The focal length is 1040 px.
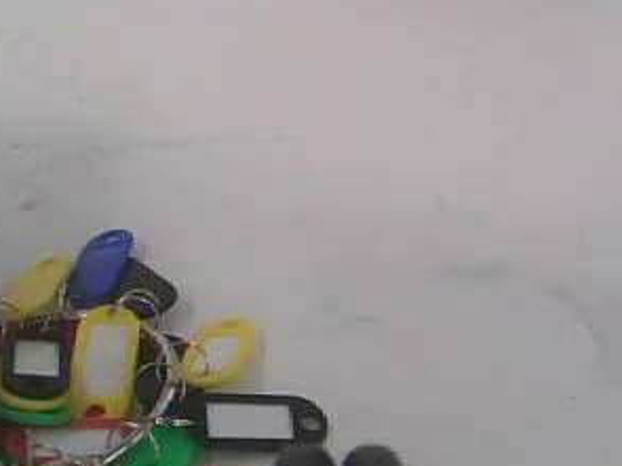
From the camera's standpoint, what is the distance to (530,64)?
0.607 metres

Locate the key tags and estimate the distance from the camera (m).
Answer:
[47, 410], 0.341 m

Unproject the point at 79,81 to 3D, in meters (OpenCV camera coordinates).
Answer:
(-0.126, -0.082, 0.566)

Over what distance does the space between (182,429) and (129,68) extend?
29.4cm

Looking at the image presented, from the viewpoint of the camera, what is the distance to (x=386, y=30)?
639 mm

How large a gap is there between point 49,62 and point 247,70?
11.0 centimetres

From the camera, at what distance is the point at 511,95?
22.44 inches

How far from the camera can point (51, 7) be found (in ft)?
2.121

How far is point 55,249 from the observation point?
43.5 cm

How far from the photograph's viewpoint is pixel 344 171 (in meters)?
0.497

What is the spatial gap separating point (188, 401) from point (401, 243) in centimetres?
13.9

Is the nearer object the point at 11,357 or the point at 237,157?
the point at 11,357

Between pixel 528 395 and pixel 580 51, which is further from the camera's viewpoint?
pixel 580 51

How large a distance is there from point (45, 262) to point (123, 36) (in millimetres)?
237

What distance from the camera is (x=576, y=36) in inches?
25.28

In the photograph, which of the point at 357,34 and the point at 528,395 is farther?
the point at 357,34

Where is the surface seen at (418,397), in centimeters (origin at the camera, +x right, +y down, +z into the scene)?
(3.8, 5.9, 36.9)

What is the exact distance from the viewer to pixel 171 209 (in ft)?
1.522
